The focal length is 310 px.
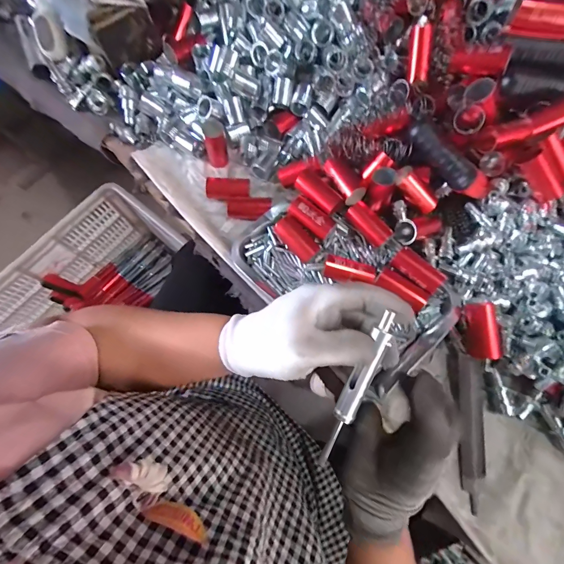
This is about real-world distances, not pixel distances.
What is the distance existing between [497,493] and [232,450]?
0.30 metres

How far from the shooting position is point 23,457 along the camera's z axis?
161 millimetres

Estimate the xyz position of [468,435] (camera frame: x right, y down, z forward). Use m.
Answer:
(0.209, 0.172, 0.348)

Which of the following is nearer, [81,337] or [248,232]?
[81,337]

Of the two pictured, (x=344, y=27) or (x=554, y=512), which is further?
(x=344, y=27)

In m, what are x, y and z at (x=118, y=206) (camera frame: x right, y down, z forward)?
(-0.476, -0.219, 0.903)

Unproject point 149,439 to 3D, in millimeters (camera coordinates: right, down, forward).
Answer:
(-94, 112, 220)

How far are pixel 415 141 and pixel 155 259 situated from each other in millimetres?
868

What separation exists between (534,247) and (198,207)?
44.4 centimetres

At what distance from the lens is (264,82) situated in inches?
17.89

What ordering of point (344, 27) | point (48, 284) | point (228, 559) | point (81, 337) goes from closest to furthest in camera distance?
1. point (228, 559)
2. point (81, 337)
3. point (344, 27)
4. point (48, 284)

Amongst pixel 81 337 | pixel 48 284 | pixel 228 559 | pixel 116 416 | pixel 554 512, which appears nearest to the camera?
pixel 228 559

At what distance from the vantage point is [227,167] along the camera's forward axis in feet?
1.54

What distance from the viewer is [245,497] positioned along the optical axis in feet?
0.79

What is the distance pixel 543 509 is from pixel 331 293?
0.35m

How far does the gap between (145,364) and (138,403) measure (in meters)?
0.06

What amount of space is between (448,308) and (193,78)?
48.2 centimetres

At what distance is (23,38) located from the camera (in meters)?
0.50

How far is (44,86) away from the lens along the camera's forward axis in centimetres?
51.8

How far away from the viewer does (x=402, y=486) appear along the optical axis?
0.24m

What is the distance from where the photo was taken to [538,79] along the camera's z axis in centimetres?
36.6

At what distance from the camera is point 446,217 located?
1.404 feet

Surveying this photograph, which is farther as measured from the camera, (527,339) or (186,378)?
(527,339)
